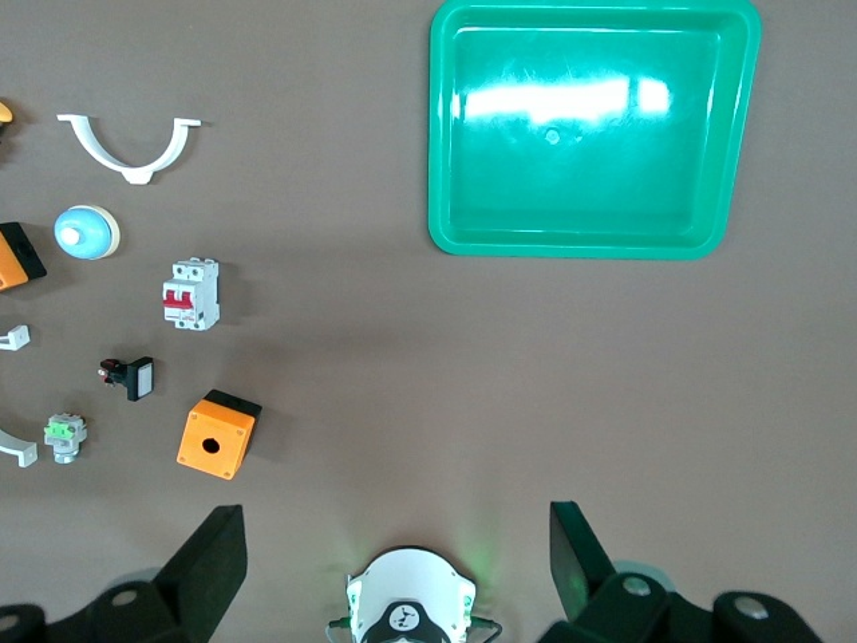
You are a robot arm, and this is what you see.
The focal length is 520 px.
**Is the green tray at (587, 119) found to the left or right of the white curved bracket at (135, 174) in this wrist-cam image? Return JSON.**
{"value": "right"}

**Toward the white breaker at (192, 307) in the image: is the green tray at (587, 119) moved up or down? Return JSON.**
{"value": "down"}

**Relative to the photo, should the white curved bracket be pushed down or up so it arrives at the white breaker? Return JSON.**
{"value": "down"}

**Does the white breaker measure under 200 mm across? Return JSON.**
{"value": true}

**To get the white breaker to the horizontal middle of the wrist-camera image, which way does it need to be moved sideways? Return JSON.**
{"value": "right"}

